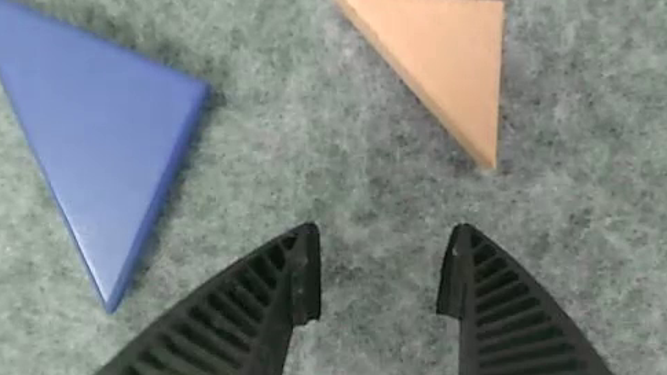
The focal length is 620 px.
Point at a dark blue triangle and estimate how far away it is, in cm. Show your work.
Position in the image: (95, 117)
Edges: (30, 149), (189, 75)
Apparent size = √((189 - 30)² + (149 - 75)²) = 175 px
True size ≈ 3.1 cm
Depth = focal length · true size / apparent size = 620 · 3.1 / 175 = 11.0 cm
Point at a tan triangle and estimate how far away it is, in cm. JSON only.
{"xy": [438, 62], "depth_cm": 12.2}
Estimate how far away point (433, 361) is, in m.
0.13
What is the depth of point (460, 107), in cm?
12.3
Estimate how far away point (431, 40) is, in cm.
12.2
